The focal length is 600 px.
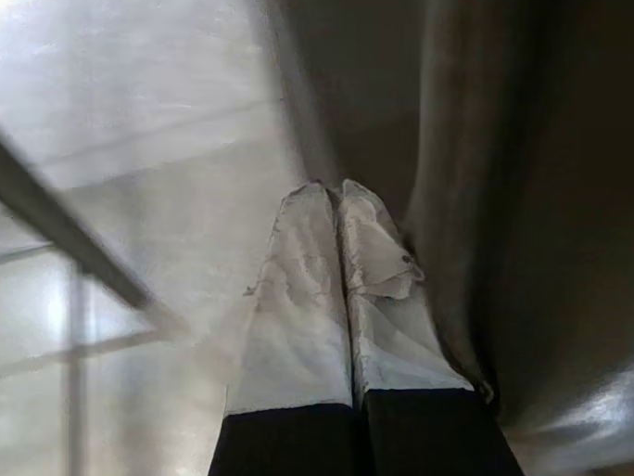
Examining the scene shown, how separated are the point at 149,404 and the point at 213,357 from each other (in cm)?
9.9

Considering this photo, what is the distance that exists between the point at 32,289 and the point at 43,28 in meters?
0.544

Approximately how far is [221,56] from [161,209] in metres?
0.313

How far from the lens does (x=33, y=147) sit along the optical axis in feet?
3.174

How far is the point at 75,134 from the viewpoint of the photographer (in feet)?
3.188

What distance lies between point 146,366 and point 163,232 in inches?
7.94

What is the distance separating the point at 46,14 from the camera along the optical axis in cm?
111.0

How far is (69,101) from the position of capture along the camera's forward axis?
1.005 m

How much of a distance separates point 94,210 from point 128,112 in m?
0.189

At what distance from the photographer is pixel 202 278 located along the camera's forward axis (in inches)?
32.99

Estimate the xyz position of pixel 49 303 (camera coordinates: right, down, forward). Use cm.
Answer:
(-37.7, 9.3, 82.8)

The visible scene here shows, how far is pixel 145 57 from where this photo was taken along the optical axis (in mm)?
1044

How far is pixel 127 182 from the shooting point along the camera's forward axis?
921mm

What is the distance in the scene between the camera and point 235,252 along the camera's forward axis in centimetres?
85.4

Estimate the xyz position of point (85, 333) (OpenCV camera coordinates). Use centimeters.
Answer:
(-31.6, 13.1, 80.6)

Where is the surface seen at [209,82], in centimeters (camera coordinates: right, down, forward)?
(-18.1, -26.4, 100.8)

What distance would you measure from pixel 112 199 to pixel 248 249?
234mm

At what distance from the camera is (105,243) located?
87.3 centimetres
